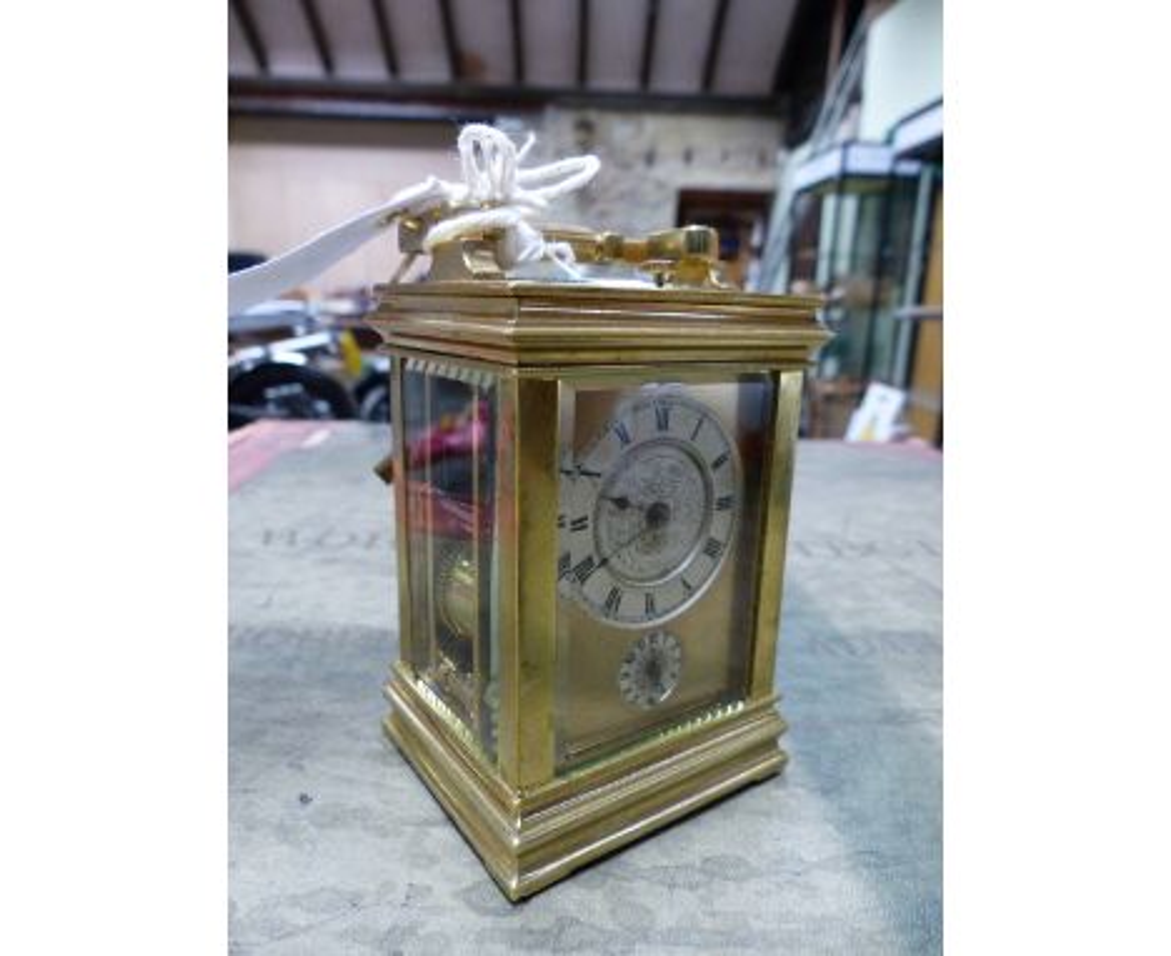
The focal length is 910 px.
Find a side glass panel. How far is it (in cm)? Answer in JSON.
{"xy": [454, 539], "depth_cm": 20.4}
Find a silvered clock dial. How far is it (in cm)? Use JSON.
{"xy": [649, 511], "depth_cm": 19.5}
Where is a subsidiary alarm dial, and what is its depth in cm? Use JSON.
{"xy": [651, 669], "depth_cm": 20.7}
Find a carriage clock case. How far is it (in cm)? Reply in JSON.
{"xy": [586, 536], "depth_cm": 18.7}
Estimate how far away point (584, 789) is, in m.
0.195
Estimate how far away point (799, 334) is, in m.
0.198
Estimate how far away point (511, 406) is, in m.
0.167
